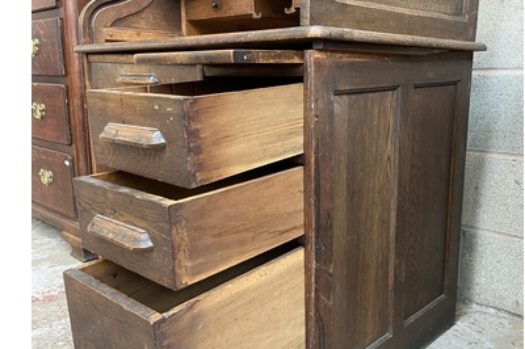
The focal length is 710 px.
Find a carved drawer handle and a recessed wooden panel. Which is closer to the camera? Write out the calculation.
Carved drawer handle: at (120, 234), depth ≈ 116.9 cm
Recessed wooden panel: at (364, 221), depth ≈ 136.9 cm
Comparison: 116.9 < 136.9
Answer: carved drawer handle
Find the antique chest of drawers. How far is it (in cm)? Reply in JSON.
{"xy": [61, 67], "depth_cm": 198.9}
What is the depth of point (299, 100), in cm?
121.8
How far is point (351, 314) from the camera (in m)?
1.379
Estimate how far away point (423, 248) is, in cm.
155.8
